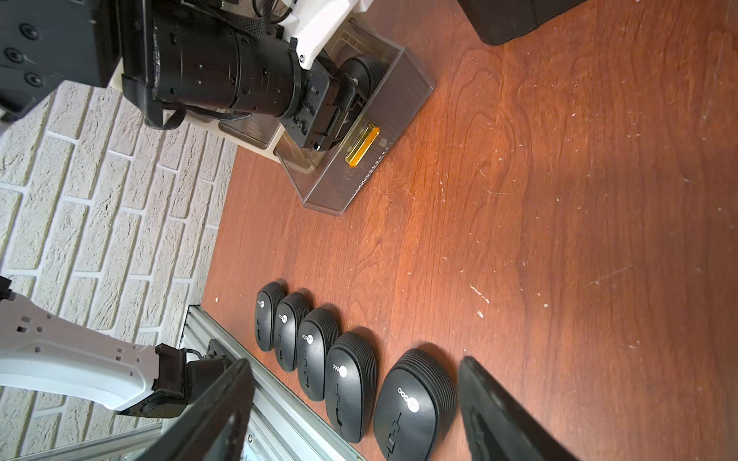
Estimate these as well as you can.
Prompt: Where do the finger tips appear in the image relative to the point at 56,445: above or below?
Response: above

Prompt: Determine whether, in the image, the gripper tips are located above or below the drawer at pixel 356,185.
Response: below

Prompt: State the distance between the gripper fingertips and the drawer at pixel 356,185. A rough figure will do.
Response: 25 cm

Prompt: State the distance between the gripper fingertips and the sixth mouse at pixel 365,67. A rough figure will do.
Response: 26 cm

